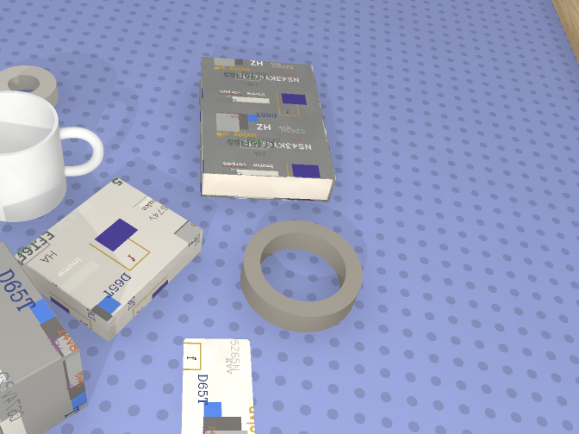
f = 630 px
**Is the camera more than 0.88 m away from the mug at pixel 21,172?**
no

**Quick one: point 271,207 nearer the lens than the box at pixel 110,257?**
no

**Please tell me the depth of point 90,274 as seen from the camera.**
0.501 m

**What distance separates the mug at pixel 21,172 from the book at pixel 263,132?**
0.240 m

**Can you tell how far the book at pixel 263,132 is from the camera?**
0.650 m

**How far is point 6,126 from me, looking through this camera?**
0.580 m

